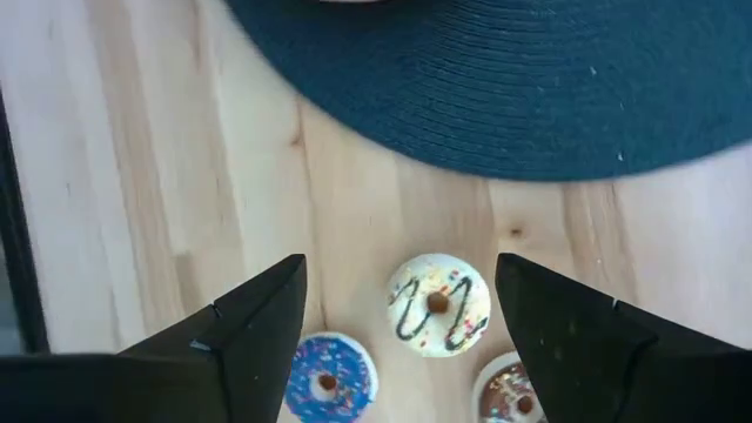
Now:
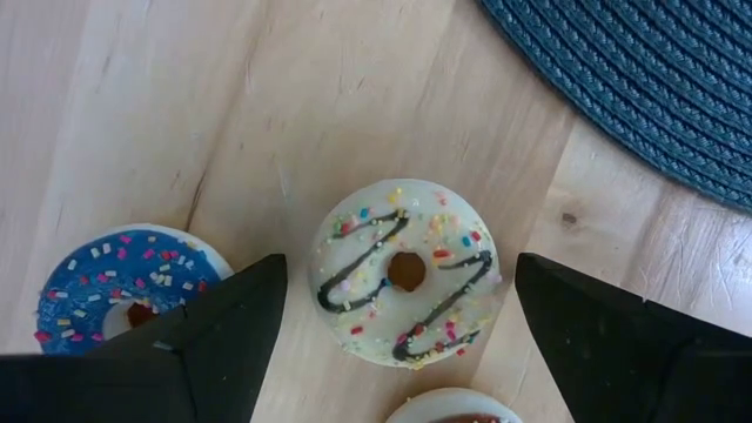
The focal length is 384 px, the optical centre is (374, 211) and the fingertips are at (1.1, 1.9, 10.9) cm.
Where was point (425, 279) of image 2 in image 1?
[447, 302]
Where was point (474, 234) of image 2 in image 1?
[454, 272]
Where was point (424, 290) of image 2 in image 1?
[448, 309]
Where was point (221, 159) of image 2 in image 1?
[326, 287]
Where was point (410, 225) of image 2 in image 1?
[421, 282]
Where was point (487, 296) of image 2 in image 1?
[478, 298]
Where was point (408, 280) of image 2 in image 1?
[439, 307]
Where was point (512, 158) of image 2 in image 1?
[466, 216]
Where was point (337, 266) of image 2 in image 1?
[398, 317]
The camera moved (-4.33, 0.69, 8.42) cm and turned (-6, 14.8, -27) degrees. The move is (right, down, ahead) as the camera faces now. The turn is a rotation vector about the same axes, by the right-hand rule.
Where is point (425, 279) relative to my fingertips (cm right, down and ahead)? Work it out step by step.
In image 1: (447, 302)
Lens distortion: small
With the camera's turn undone = (447, 302) rotated by (6, -14.8, 27) degrees = (311, 261)
Disparity in x = 311 - 425 = -114 px
Pixels from centre = 311 - 374 = -63 px
Depth = (focal length * move right - pixels from centre * move ahead) / disparity = (384 * (-4.33) - (-63) * 8.42) / (-114) = (-1662.72 - (-530.46)) / (-114) = -1132.26 / (-114) = 9.9 cm
Right of the camera = (x - centre x) * depth / focal length = (425 - 374) * 9.9 / 384 = 1.3 cm
Down from the camera = (y - centre y) * depth / focal length = (279 - 211) * 9.9 / 384 = 1.8 cm
From the fingertips = (right, down, depth) - fingertips = (1.3, 1.8, 9.9) - (1.1, 1.9, 10.9) = (0.2, -0.1, -1.0) cm
If I closed now, would that point be between the fingertips? yes
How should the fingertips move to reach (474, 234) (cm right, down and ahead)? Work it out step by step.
In image 1: (454, 272)
Lens distortion: small
With the camera's turn undone = (454, 272) rotated by (6, -14.8, 27) degrees = (331, 238)
Disparity in x = 331 - 474 = -143 px
Pixels from centre = 331 - 374 = -43 px
Depth = (focal length * move right - pixels from centre * move ahead) / disparity = (384 * (-4.33) - (-43) * 8.42) / (-143) = (-1662.72 - (-362.06)) / (-143) = -1300.66 / (-143) = 9.1 cm
Right of the camera = (x - centre x) * depth / focal length = (474 - 374) * 9.1 / 384 = 2.4 cm
Down from the camera = (y - centre y) * depth / focal length = (234 - 211) * 9.1 / 384 = 0.5 cm
From the fingertips = (right, down, depth) - fingertips = (2.4, 0.5, 9.1) - (1.1, 1.9, 10.9) = (1.3, -1.4, -1.8) cm
If I closed now, would that point be between the fingertips? no
